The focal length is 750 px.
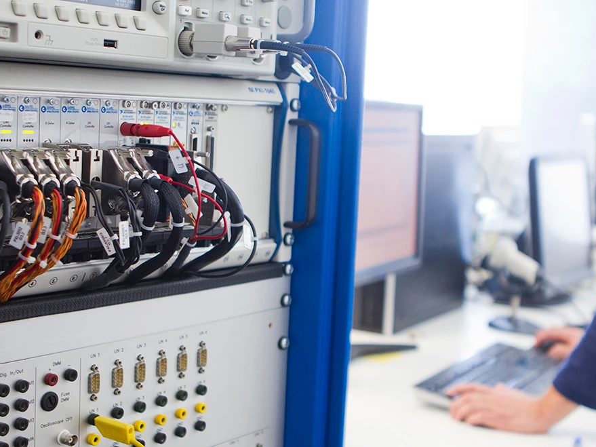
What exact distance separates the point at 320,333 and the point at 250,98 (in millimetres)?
293

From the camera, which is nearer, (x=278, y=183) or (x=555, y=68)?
(x=278, y=183)

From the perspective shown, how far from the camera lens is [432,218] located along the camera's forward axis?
187 cm

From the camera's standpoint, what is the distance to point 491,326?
187 centimetres

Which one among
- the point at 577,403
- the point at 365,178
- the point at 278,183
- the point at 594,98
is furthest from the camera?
the point at 594,98

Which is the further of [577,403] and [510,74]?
[510,74]

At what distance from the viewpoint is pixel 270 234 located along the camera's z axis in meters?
0.91

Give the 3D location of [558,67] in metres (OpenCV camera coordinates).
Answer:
(1.08, -0.65, 3.04)

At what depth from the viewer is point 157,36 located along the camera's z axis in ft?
2.35

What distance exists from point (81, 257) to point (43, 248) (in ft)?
0.22

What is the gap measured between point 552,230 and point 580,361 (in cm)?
74

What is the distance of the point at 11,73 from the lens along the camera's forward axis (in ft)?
2.19

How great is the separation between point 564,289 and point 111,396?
67.9 inches

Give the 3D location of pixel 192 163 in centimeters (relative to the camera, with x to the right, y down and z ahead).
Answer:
(-11, -6, 77)

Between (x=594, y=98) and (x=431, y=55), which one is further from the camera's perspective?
(x=594, y=98)

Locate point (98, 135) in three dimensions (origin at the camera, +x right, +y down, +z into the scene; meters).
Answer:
(-0.19, -0.09, 0.75)

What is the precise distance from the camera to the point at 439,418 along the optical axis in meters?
1.28

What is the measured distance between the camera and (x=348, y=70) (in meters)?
0.87

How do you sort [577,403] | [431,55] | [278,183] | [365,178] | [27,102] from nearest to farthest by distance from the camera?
[27,102]
[278,183]
[577,403]
[365,178]
[431,55]

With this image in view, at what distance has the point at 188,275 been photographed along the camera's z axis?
83 centimetres

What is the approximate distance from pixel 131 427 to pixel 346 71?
45 centimetres

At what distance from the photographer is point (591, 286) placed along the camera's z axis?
232 centimetres

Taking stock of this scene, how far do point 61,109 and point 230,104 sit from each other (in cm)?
19
